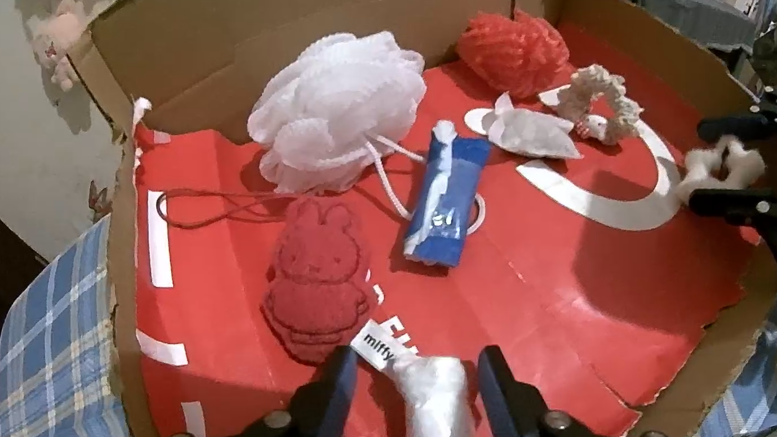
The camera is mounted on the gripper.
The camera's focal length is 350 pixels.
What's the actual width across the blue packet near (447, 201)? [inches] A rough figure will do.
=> around 1 in
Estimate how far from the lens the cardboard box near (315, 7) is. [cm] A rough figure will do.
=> around 16 cm
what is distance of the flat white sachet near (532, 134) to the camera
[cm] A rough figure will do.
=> around 18 cm
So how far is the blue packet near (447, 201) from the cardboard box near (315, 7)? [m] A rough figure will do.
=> around 0.15 m
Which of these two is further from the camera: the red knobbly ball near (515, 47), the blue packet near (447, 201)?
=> the red knobbly ball
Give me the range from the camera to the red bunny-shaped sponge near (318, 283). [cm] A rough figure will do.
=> around 12 cm
